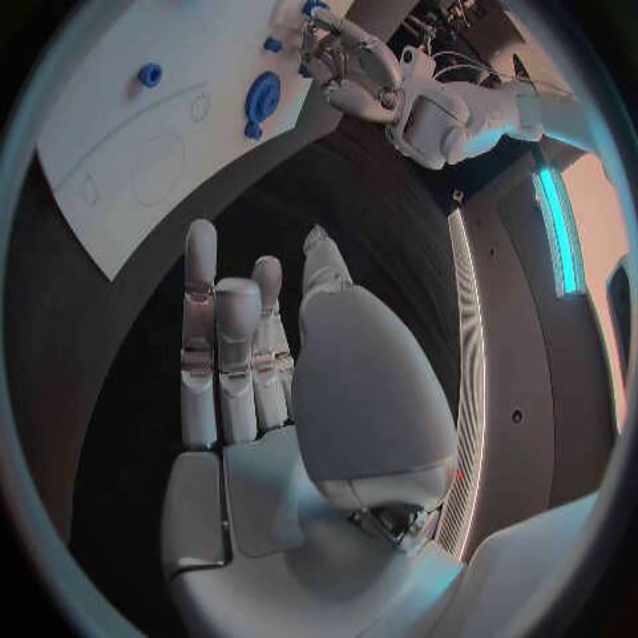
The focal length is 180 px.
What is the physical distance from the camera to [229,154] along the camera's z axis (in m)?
0.20

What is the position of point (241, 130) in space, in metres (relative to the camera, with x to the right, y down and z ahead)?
(-0.099, -0.206, 0.182)

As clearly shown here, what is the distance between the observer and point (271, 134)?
25.1 cm

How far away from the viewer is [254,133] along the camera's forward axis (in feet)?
0.62

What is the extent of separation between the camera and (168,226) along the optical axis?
0.562 feet

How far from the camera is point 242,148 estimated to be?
0.688 feet

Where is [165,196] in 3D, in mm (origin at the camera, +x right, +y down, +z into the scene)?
(-161, -106, 137)

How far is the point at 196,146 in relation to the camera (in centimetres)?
13.5

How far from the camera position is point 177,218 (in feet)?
0.59

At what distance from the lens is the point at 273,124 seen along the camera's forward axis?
23.1 centimetres

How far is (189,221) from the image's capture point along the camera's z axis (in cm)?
21.1
